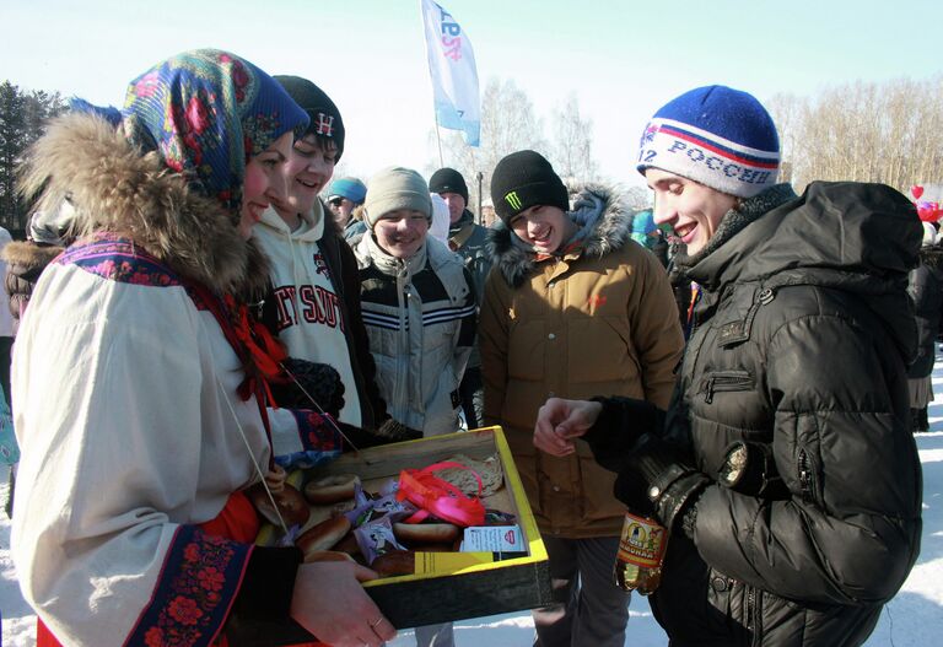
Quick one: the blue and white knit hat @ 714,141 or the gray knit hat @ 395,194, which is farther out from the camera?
The gray knit hat.
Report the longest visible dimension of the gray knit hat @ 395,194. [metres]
0.19m.
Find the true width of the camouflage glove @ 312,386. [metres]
0.10m.
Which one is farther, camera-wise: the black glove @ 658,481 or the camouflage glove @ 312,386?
The camouflage glove.
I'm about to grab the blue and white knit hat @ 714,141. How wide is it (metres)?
0.19m.
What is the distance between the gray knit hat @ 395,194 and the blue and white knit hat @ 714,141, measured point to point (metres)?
1.11m.
